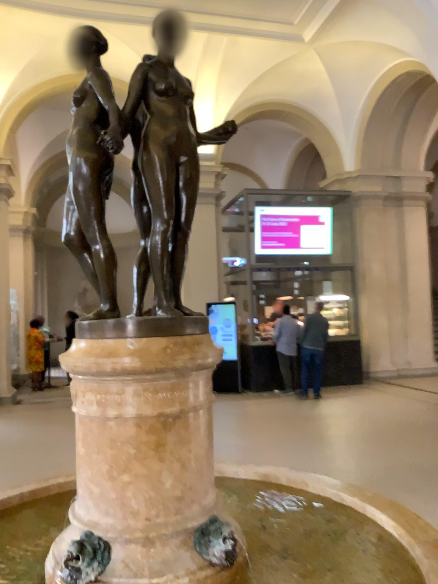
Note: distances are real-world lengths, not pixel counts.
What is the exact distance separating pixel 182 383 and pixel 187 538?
0.45 meters

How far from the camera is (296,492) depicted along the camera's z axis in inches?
87.4

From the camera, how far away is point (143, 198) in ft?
5.12

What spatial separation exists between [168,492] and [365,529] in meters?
0.87

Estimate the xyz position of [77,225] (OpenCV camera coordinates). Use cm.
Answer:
(-46, -21, 159)

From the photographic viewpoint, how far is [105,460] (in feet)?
4.70

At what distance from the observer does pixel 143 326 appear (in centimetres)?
145

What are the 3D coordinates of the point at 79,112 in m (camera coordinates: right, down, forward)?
(-0.45, -0.57, 1.57)

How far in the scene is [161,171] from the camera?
4.92 ft

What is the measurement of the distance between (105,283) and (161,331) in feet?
0.88

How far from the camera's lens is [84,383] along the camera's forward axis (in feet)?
4.81

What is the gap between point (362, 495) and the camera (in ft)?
6.64

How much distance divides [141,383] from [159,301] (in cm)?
27

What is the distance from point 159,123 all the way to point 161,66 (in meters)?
0.20

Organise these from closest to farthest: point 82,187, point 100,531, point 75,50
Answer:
point 100,531 → point 82,187 → point 75,50

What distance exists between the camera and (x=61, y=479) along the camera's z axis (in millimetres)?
2293

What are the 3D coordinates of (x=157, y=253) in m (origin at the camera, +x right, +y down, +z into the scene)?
(-0.20, -0.12, 1.58)

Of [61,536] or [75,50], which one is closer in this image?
[61,536]

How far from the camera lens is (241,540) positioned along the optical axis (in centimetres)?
155

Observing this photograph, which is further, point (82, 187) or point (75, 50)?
point (75, 50)

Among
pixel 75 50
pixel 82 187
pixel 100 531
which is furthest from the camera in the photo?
pixel 75 50

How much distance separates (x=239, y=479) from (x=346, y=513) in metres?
0.58

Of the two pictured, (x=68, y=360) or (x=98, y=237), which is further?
(x=98, y=237)
